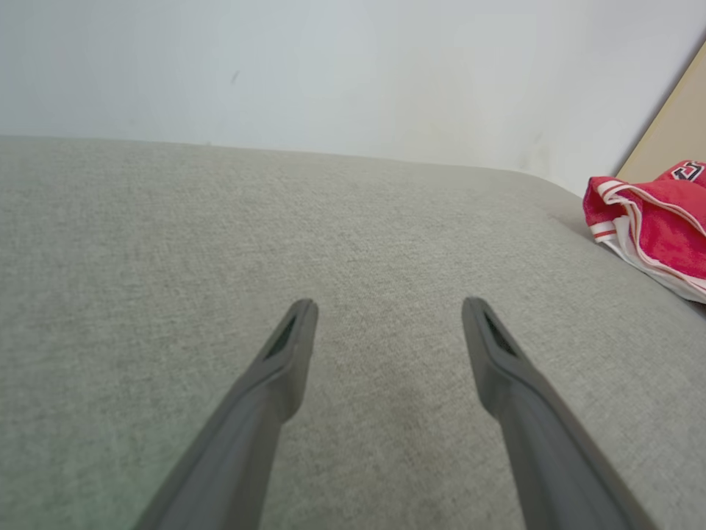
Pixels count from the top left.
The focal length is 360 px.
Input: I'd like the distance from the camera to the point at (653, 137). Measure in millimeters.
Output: 1030 millimeters.
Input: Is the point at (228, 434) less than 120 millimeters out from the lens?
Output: Yes.
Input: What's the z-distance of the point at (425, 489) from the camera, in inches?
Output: 3.9 inches.
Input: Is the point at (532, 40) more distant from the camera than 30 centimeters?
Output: Yes.
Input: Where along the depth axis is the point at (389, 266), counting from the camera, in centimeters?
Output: 17.6 centimeters.
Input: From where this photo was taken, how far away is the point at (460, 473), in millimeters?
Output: 104 millimeters.
